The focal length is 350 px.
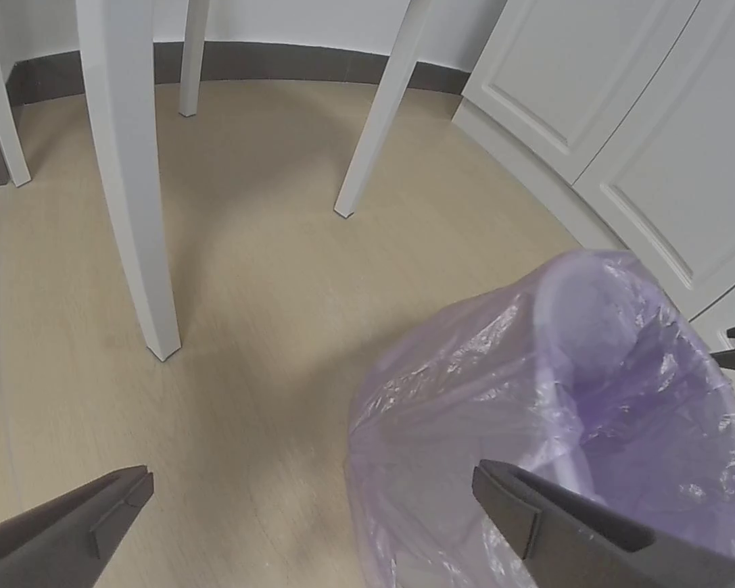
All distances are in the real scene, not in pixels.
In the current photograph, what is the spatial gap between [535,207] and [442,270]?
1.466ft

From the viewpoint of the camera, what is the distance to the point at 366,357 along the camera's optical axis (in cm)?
39.2

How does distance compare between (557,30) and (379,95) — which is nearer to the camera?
(379,95)

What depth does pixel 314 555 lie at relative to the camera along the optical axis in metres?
0.252

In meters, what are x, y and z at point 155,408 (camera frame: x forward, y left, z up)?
(0.270, 0.188, -0.105)

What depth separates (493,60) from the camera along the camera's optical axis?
79.9 cm

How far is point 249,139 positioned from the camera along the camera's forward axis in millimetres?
571

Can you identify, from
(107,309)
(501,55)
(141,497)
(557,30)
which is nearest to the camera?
(141,497)

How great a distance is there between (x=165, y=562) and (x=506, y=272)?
612 millimetres

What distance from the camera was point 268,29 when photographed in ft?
2.176

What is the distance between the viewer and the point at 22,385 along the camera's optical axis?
0.724ft

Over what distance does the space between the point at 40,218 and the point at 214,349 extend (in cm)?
30.5

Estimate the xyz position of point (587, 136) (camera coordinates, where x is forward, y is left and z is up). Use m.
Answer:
(0.700, -0.507, 0.347)

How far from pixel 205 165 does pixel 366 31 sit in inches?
25.55

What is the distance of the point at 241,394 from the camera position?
0.312m

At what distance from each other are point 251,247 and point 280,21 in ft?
2.036

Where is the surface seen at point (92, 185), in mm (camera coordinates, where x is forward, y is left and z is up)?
(385, 380, 158)

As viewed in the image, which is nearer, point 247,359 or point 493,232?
point 247,359

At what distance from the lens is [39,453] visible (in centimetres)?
19.9

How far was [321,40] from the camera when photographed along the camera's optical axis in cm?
76.4

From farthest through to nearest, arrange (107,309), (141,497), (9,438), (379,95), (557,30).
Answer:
1. (557,30)
2. (379,95)
3. (107,309)
4. (9,438)
5. (141,497)

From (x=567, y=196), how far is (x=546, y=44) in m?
0.361
